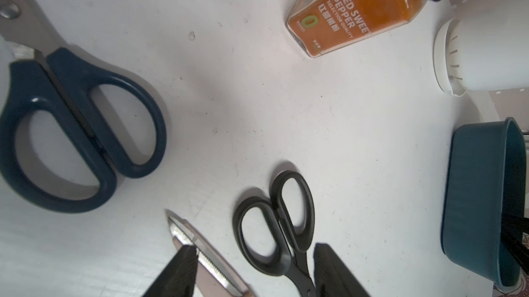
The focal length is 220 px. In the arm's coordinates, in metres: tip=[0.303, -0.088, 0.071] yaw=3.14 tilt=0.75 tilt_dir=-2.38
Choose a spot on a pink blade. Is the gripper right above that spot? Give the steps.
Pink blade: at (218, 275)
Going straight down, the gripper lands at: (206, 211)
Gap right in the picture ≈ 0.008 m
Gap up in the picture ≈ -0.041 m
Picture right, in the arm's axes = (cos(yaw), sin(yaw)) = (cos(3.14), sin(3.14)) = (-1.000, 0.002)
Picture up, in the arm's axes = (-sin(yaw), cos(yaw)) = (-0.002, -1.000)
Move = gap right × picture right + gap up × picture up = 0.008 × (-1.000, 0.002) + (-0.041) × (-0.002, -1.000) = (-0.008, 0.041) m
Goal = tip + move = (0.303, -0.088) + (-0.008, 0.041) = (0.295, -0.047) m
Length of the move = √((-0.008)² + 0.041²) = 0.042 m
Lined up (within 0.02 m)? 0.042 ≥ 0.02, so no
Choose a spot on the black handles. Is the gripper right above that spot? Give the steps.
Black handles: at (277, 225)
Going straight down, the gripper lands at: (206, 211)
Gap right in the picture ≈ 0.053 m
Gap up in the picture ≈ -0.017 m
Picture right, in the arm's axes = (cos(yaw), sin(yaw)) = (cos(3.14), sin(3.14)) = (-1.000, 0.002)
Picture up, in the arm's axes = (-sin(yaw), cos(yaw)) = (-0.002, -1.000)
Move = gap right × picture right + gap up × picture up = 0.053 × (-1.000, 0.002) + (-0.017) × (-0.002, -1.000) = (-0.053, 0.017) m
Goal = tip + move = (0.303, -0.088) + (-0.053, 0.017) = (0.250, -0.071) m
Length of the move = √((-0.053)² + 0.017²) = 0.056 m
Lined up (within 0.02 m)? 0.056 ≥ 0.02, so no
